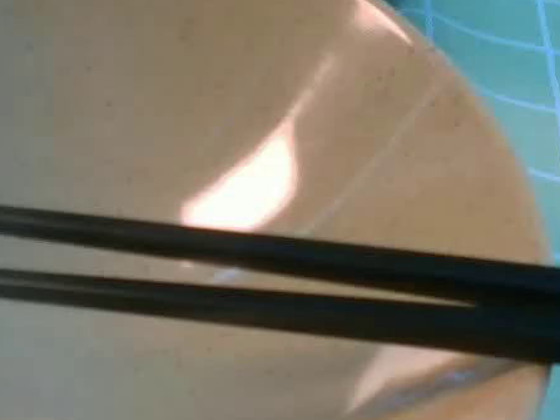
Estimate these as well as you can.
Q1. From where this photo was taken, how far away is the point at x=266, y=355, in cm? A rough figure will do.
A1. 24 cm

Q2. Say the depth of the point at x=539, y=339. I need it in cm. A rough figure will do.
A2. 18 cm

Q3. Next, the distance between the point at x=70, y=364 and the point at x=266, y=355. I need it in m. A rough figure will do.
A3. 0.05 m

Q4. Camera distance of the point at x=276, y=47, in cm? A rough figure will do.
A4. 26 cm

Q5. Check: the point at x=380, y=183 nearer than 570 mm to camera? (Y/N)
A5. Y

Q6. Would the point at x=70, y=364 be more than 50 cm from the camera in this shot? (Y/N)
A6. N

